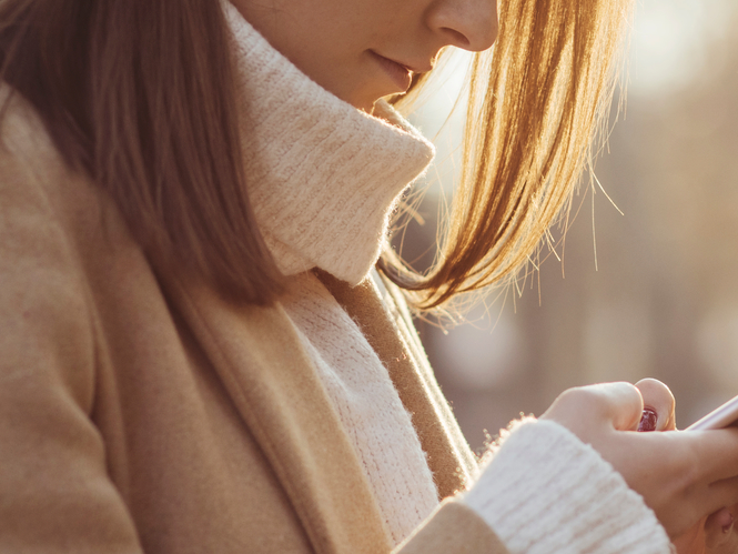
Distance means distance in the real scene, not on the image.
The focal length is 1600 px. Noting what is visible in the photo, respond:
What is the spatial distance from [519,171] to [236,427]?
2.39ft

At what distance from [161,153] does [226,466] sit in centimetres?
25

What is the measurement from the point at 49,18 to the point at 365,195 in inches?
13.8

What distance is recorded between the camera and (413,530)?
1.49 metres

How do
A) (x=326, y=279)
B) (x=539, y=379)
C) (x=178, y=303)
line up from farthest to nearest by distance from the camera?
(x=539, y=379) > (x=326, y=279) > (x=178, y=303)

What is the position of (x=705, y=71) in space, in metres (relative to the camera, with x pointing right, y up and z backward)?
(4.72, 2.88, -22.37)

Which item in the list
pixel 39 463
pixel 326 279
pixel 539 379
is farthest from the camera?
pixel 539 379

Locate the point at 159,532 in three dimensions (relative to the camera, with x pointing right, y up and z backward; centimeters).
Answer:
(-16, -20, -123)

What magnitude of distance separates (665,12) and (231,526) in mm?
16354

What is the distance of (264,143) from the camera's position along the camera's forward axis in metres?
1.42

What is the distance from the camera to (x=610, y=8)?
6.22 ft

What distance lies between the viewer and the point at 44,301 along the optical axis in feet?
3.78

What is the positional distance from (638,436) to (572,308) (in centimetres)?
2381

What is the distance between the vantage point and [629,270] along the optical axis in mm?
28350

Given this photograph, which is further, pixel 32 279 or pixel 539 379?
pixel 539 379

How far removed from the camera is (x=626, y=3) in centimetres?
192

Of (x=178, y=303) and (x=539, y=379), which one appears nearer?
(x=178, y=303)

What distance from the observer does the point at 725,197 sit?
26.6 m

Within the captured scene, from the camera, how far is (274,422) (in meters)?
1.30

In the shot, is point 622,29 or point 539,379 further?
point 539,379

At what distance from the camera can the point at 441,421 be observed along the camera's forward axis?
1730 millimetres

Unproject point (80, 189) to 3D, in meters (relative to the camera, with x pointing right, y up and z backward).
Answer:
(-0.22, 0.07, -1.24)

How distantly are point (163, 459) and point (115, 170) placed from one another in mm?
227
